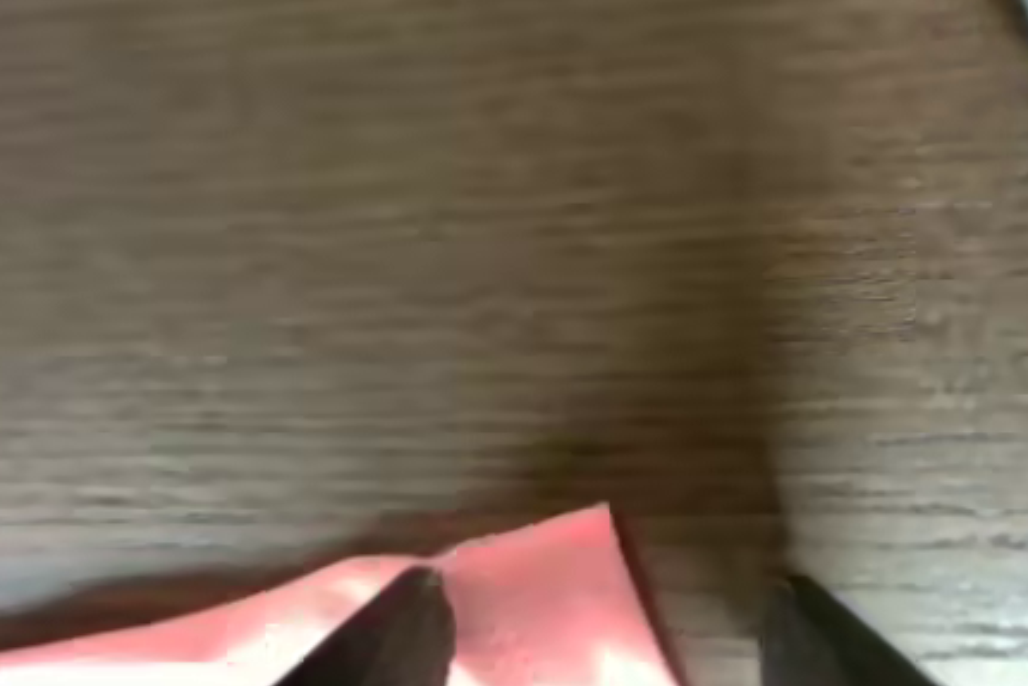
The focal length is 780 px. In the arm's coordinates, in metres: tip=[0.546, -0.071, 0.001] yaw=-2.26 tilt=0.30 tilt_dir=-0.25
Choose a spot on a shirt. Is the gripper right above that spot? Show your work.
Shirt: at (560, 579)
Where the gripper would land: (606, 588)
Offset right in the picture ~ -0.006 m
Offset up in the picture ~ 0.001 m
Picture right, in the arm's axes = (cos(yaw), sin(yaw)) = (cos(-2.26), sin(-2.26)) = (-0.636, -0.772)
Picture up, in the arm's axes = (-sin(yaw), cos(yaw)) = (0.772, -0.636)
Move = offset right * picture right + offset up * picture up = -0.006 * (-0.636, -0.772) + 0.001 * (0.772, -0.636) = (0.005, 0.004) m
Goal = tip + move = (0.546, -0.071) + (0.005, 0.004) = (0.551, -0.067) m
Distance to move = sqrt(0.005**2 + 0.004**2) = 0.006 m
Lined up (within 0.02 m)? 0.006 < 0.02, so yes
